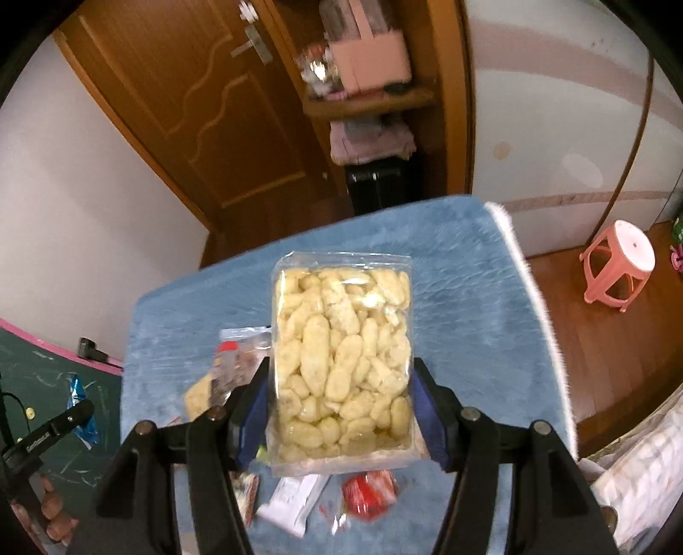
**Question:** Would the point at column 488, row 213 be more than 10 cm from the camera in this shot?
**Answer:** Yes.

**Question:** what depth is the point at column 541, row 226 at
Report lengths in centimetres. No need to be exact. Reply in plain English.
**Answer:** The camera sees the point at column 541, row 226 at a depth of 72 cm.

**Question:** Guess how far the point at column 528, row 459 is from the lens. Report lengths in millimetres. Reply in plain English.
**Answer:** The camera sees the point at column 528, row 459 at a depth of 51 mm.

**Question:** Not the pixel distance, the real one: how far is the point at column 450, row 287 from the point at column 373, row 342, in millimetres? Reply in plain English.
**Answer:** Straight-line distance, the point at column 450, row 287 to the point at column 373, row 342: 197 mm.

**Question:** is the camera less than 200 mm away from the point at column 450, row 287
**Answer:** No.

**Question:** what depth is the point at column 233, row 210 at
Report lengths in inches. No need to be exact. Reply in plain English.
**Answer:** The point at column 233, row 210 lies at roughly 53 in from the camera.

